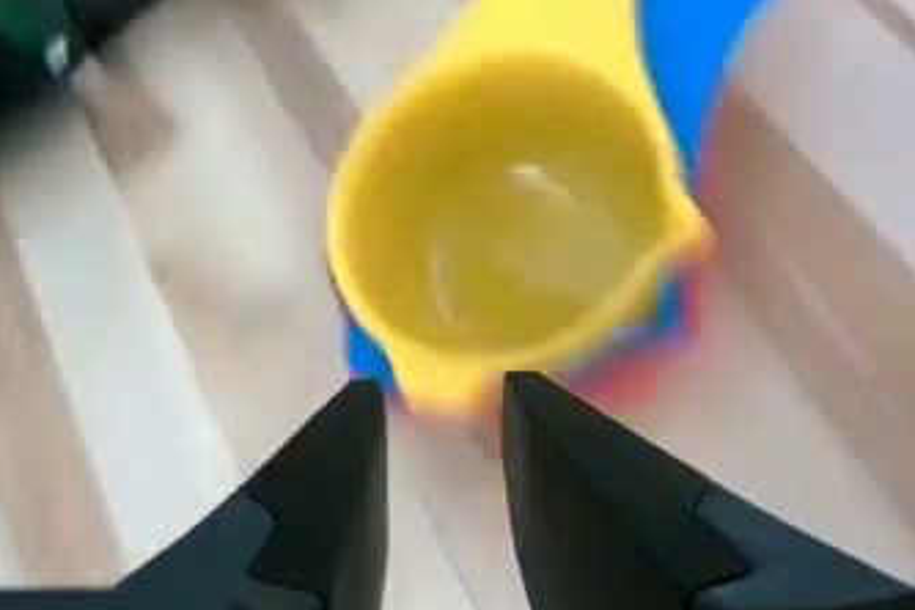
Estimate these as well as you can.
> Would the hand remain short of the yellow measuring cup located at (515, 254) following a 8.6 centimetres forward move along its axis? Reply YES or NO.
YES
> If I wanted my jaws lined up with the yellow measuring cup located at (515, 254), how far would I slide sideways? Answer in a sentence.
Lining my fingers up with the yellow measuring cup located at (515, 254) takes a sideways move of 3.2 centimetres to the right.
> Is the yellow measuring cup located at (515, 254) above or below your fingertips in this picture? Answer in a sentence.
The yellow measuring cup located at (515, 254) appears above the fingertips in the picture.
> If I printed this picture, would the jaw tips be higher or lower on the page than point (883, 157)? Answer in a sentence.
The jaw tips are lower in the picture.
